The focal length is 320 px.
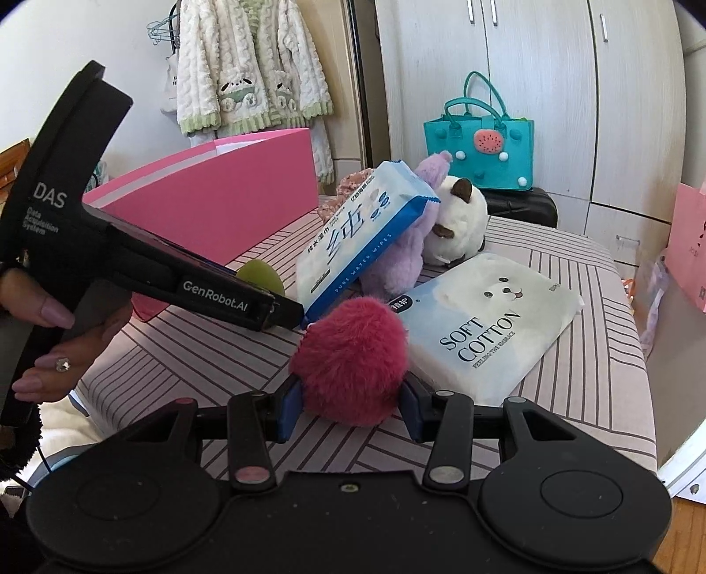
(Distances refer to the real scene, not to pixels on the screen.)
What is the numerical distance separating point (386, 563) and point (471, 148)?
92.2 cm

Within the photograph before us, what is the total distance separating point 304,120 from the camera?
1.07 m

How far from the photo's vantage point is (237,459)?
6.0 cm

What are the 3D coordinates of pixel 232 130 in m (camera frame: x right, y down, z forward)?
(-0.366, -0.561, 0.892)

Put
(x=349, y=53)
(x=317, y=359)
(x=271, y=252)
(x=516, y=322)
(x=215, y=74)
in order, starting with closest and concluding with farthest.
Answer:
(x=317, y=359)
(x=516, y=322)
(x=271, y=252)
(x=215, y=74)
(x=349, y=53)

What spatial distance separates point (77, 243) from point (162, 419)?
0.08 metres

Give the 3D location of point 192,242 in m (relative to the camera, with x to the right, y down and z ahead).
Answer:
(-0.144, -0.059, 0.277)

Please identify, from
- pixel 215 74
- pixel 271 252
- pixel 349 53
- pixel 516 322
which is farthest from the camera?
pixel 349 53

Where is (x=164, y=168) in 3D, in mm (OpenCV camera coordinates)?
(-271, -204, 400)

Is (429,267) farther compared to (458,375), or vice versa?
(429,267)

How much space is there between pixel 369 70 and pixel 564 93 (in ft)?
2.48

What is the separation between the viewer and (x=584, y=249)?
28.5cm

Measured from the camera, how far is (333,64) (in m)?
1.03

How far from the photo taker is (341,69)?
1.03m

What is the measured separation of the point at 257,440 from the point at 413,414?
55 millimetres

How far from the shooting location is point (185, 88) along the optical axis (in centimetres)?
73.9

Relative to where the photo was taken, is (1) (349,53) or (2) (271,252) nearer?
(2) (271,252)

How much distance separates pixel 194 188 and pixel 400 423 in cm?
25.6

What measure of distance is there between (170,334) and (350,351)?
178mm

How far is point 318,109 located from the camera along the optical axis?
1.03 metres

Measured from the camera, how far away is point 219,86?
0.80m

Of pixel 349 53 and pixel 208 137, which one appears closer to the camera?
pixel 208 137

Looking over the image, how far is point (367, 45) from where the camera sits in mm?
1013
